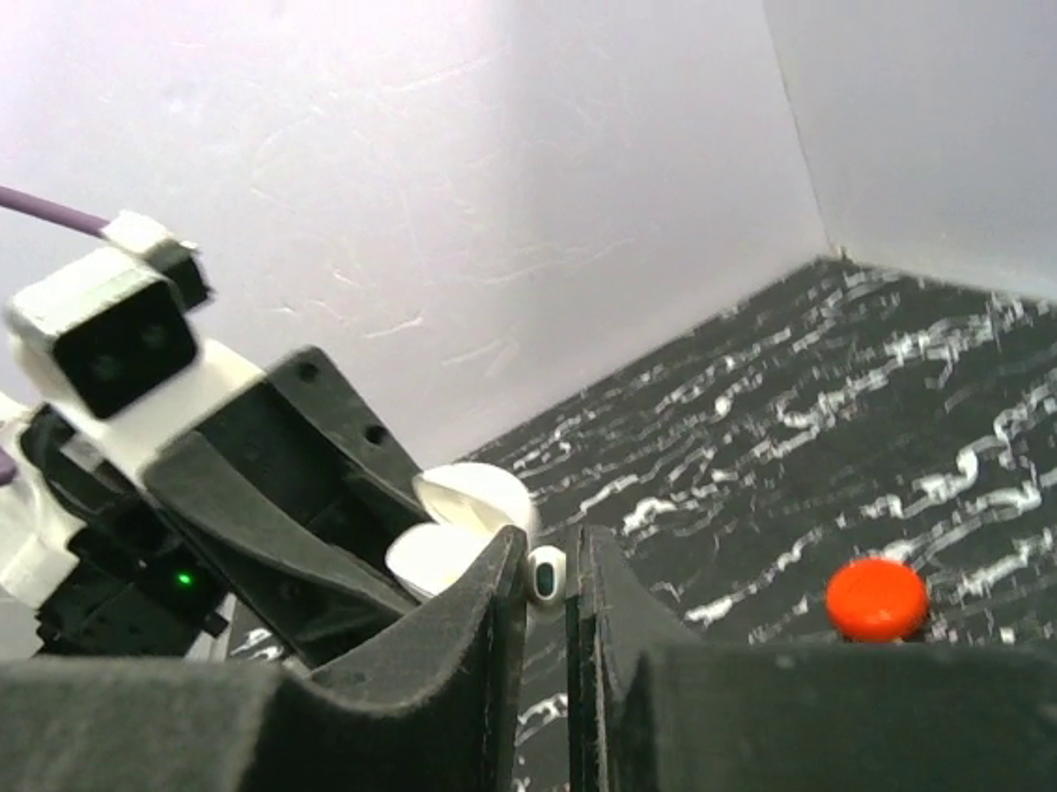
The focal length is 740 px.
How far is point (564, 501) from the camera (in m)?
0.607
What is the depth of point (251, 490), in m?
0.234
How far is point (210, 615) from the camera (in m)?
0.350
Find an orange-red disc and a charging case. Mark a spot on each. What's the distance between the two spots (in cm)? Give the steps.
Orange-red disc: at (876, 598), depth ≈ 36.8 cm
Charging case: at (469, 499), depth ≈ 20.9 cm
Offset across the image ≈ 18.8 cm
Depth offset = 36.8 - 20.9 = 15.9 cm
Distance = √(offset across the image² + depth offset²) = √(18.8² + 15.9²) = 24.6 cm
